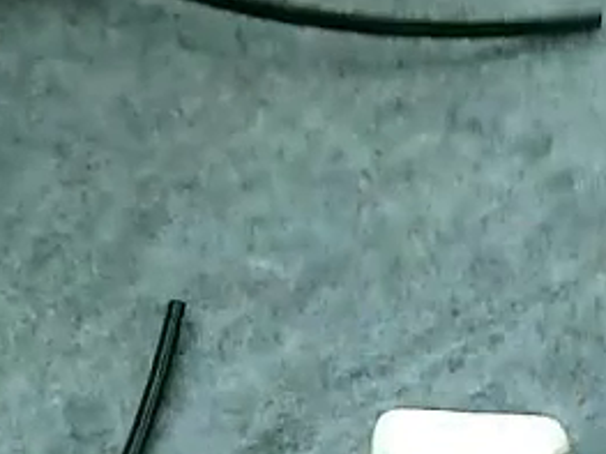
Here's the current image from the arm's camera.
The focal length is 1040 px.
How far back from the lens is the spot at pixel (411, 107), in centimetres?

26.0 centimetres

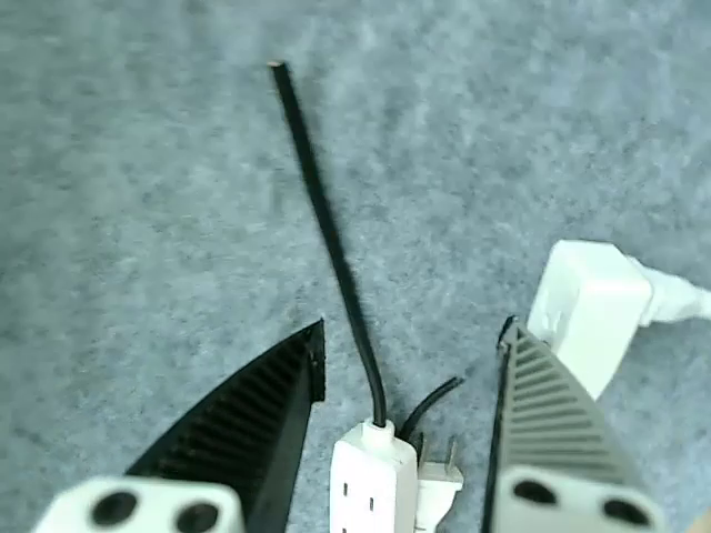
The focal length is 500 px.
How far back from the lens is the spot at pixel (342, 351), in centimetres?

18.2 centimetres

